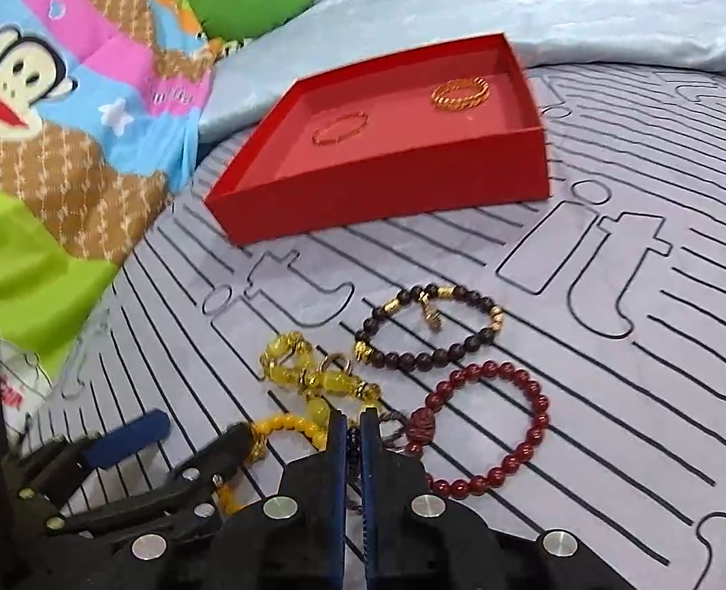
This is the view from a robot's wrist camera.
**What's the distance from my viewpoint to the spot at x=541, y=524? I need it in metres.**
0.133 metres.

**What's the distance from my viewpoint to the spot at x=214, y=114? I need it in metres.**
0.515 metres.

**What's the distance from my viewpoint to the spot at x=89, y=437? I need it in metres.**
0.185 metres.

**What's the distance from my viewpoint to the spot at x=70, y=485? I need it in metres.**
0.158 metres.

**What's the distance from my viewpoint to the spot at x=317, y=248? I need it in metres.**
0.288 metres.

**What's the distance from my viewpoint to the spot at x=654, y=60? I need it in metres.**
0.315 metres.

